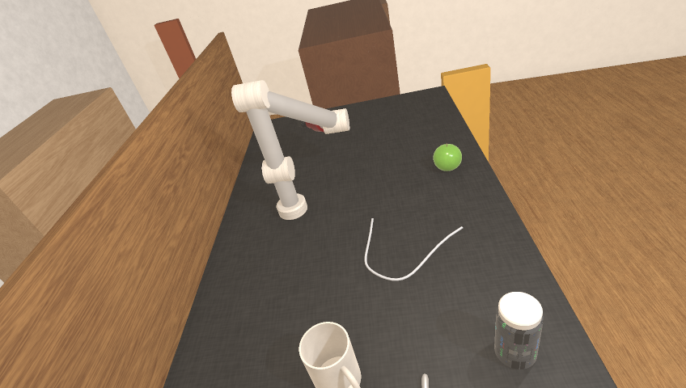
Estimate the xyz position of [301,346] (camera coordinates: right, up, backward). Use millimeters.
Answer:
(-69, -253, -652)

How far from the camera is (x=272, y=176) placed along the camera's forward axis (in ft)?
3.333

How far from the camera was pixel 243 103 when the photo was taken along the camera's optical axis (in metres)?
0.889

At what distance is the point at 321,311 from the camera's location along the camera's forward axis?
2.729 ft

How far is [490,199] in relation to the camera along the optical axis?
999mm

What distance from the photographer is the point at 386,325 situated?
77.5 centimetres

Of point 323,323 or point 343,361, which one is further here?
point 323,323

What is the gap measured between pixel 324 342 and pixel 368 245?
299 mm

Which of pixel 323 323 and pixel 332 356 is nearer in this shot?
pixel 323 323

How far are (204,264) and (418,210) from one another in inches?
22.46

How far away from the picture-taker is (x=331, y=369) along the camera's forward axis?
0.614 meters

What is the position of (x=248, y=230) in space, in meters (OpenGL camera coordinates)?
(-0.263, -0.103, -1.096)

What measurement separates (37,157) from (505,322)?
1.392 metres

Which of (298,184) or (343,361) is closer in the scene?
(343,361)

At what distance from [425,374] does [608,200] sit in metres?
1.940

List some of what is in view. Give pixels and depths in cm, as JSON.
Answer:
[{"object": "jar", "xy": [518, 330], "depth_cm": 59.5}]

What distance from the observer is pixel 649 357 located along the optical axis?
1.452 metres

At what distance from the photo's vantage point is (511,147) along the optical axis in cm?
265.2
